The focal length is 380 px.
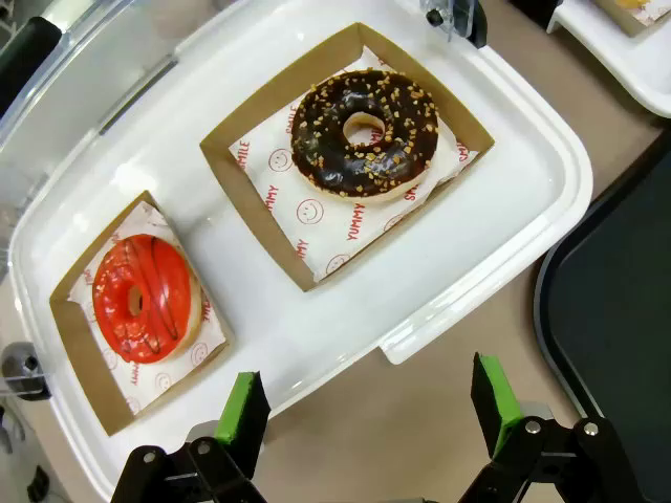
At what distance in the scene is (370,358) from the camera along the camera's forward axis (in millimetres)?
236

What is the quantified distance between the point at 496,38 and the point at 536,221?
155 millimetres

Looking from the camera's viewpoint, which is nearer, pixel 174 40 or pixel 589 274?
pixel 589 274

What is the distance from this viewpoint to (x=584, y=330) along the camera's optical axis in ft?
0.681

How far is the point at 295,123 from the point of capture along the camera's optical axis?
0.231 meters

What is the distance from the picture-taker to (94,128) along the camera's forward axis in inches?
11.24

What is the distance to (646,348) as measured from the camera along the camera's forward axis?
0.194 m

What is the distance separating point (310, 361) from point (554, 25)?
31.6 cm

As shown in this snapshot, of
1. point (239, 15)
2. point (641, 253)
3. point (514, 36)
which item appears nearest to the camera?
point (641, 253)

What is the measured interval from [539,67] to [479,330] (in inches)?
7.87

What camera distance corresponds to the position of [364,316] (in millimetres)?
234

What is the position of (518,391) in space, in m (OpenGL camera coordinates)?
(0.116, -0.085, -0.212)

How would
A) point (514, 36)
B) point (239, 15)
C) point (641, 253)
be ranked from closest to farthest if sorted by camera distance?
point (641, 253)
point (514, 36)
point (239, 15)

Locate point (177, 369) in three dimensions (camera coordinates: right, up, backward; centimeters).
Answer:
(-11.7, -8.3, -25.7)

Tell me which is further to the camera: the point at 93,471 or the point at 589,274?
the point at 93,471

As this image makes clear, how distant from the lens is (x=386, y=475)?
8.74 inches

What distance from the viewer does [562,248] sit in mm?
215

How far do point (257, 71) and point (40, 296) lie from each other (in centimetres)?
30.3

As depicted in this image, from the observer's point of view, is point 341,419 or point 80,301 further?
point 80,301

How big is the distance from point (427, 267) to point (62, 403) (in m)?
0.333

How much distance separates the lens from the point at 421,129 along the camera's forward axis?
21.1cm

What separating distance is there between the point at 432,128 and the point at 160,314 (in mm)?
207

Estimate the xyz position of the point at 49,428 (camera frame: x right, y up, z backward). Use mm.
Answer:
(-301, -181, -290)
